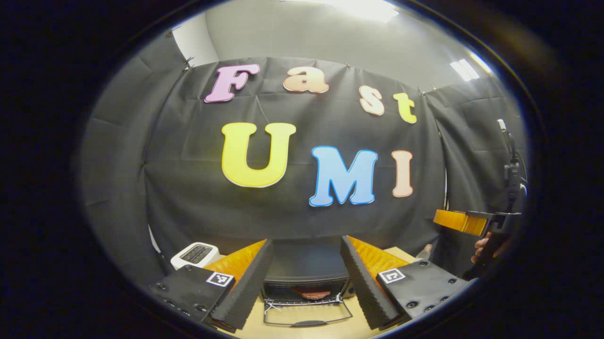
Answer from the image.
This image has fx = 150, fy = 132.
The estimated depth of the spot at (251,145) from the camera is 65.4 cm.
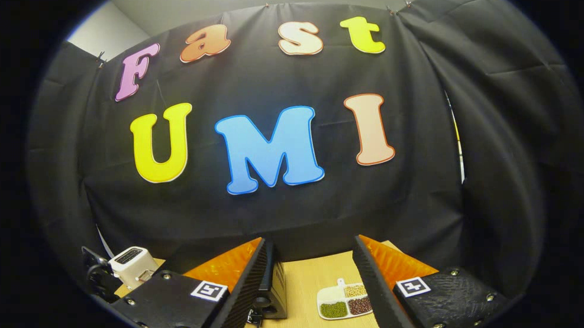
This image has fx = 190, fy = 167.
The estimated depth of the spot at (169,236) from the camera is 60.4 cm.
